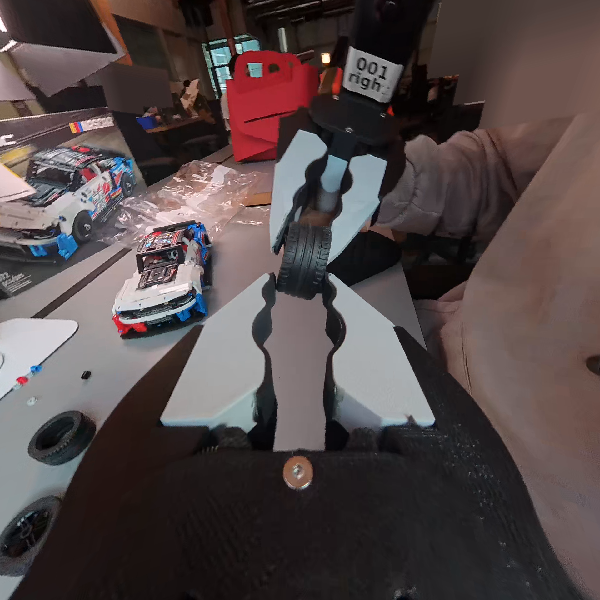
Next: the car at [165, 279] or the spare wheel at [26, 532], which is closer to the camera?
the spare wheel
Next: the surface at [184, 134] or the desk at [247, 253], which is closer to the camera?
the desk at [247, 253]
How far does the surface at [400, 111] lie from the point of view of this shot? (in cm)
432.2cm
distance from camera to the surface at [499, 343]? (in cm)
21.7cm
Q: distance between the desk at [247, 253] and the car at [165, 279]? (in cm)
17.5cm
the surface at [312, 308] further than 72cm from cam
no
